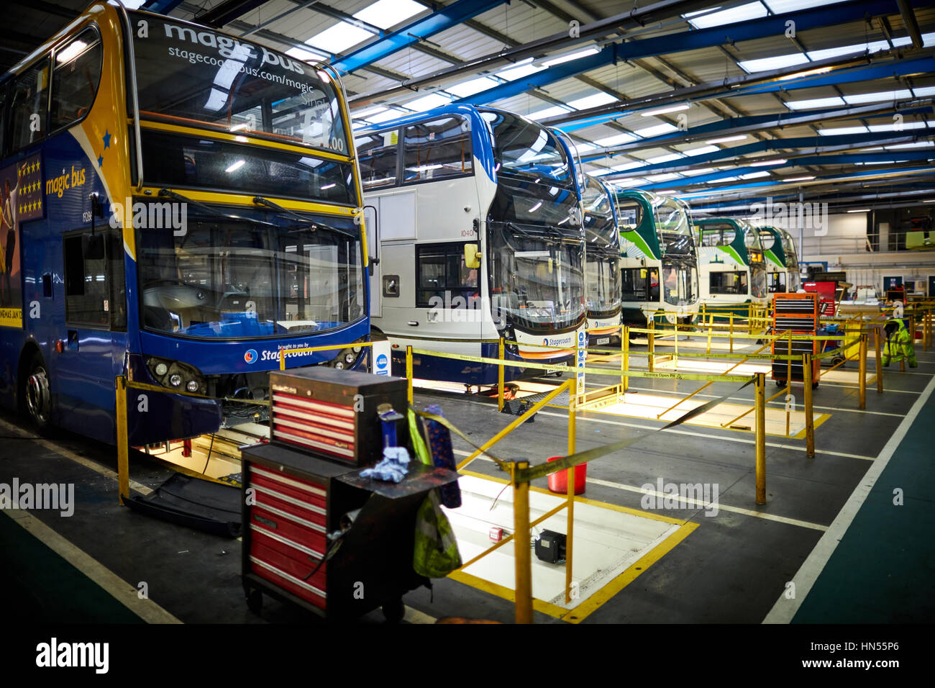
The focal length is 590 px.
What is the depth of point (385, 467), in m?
3.10
